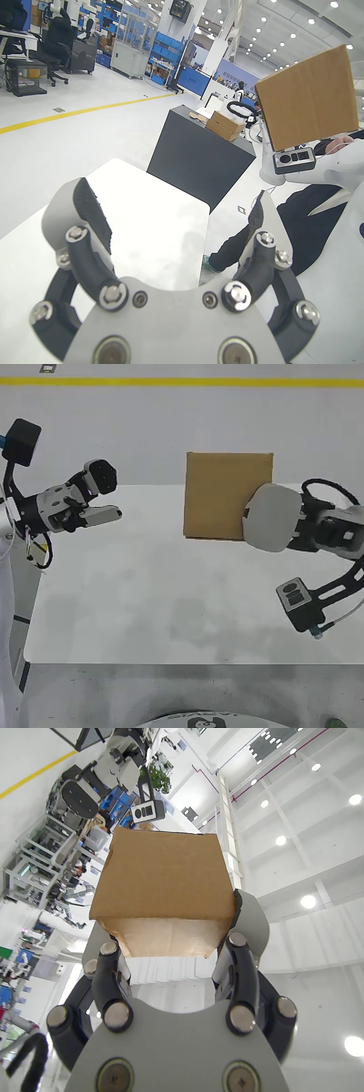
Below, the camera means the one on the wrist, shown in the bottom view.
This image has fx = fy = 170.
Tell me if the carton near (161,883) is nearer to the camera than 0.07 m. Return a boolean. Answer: False
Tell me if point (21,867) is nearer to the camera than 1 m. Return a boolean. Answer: False
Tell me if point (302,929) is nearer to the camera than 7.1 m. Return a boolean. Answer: True
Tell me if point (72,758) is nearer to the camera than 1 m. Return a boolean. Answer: False
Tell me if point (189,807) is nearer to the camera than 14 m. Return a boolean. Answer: True
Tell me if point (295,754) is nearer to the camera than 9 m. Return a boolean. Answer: True
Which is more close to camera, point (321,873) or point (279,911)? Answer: Point (321,873).
